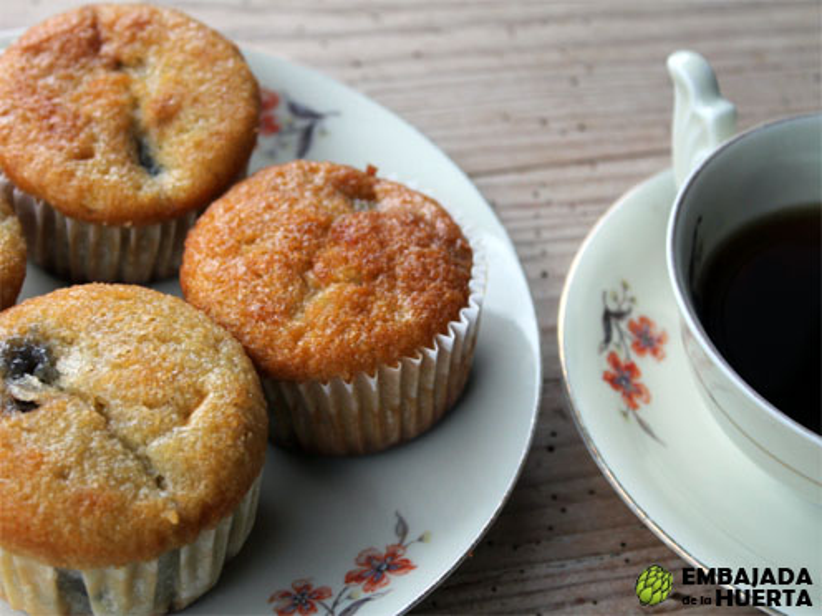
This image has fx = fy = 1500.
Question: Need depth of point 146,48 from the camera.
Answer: 38.4 cm

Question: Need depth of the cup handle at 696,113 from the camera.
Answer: 36.2 cm

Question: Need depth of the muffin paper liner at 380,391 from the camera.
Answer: 34.7 cm

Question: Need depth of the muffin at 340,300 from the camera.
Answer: 34.4 cm

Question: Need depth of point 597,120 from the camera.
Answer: 46.3 cm

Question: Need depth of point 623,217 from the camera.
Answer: 38.5 cm

